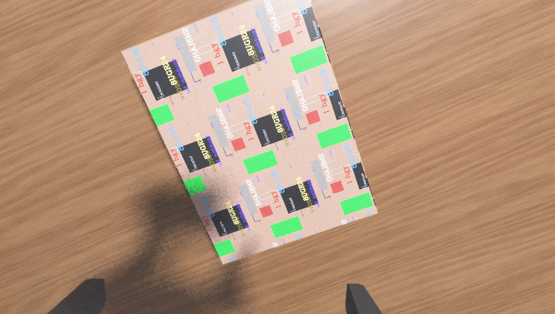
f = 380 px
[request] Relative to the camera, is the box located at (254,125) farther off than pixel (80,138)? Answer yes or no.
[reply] no
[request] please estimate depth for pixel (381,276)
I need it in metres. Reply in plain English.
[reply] In camera coordinates, pixel (381,276) has a depth of 0.381 metres.
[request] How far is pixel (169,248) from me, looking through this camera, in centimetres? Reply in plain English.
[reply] The camera is separated from pixel (169,248) by 36.8 centimetres.
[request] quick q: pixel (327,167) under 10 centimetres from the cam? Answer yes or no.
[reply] no
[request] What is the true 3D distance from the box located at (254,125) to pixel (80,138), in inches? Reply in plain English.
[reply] The direct distance between the box located at (254,125) and pixel (80,138) works out to 6.8 inches.
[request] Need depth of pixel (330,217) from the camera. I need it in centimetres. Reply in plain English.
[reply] The camera sees pixel (330,217) at a depth of 28.8 centimetres.
